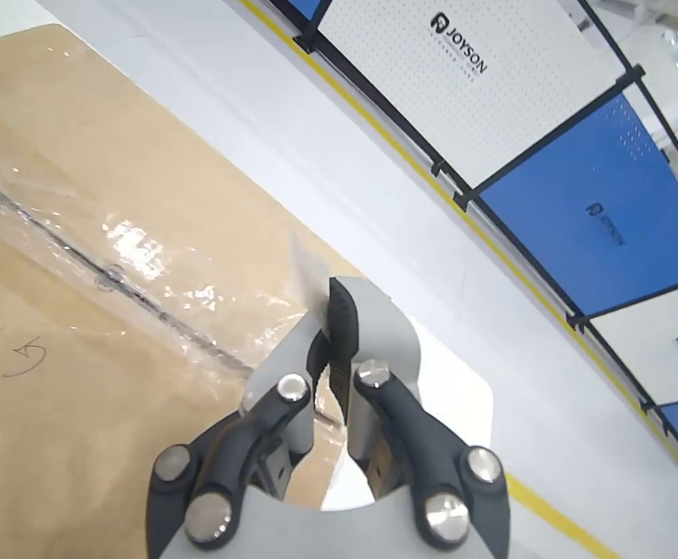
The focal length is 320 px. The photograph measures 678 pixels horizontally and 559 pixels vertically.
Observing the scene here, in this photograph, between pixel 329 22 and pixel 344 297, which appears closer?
pixel 344 297

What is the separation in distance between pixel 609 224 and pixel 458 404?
226.5 cm

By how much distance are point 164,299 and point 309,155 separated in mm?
1467

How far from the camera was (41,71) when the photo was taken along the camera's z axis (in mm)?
184

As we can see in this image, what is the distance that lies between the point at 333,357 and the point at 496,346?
194.0 cm

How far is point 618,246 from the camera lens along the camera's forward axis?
6.774ft

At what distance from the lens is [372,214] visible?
160.8cm

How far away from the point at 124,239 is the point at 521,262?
2.776 m

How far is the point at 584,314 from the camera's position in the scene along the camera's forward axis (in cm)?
253.6

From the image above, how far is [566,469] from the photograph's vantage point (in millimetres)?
1722

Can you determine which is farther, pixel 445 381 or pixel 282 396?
pixel 445 381

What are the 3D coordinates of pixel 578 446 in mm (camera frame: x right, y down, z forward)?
(1499, 1052, 1890)

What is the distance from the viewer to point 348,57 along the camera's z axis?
1.993 metres

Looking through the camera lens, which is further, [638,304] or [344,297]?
[638,304]

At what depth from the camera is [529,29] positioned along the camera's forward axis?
1.554m

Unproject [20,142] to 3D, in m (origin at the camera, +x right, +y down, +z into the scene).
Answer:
(-0.172, -0.074, 0.162)

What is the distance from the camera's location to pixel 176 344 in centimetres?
16.6
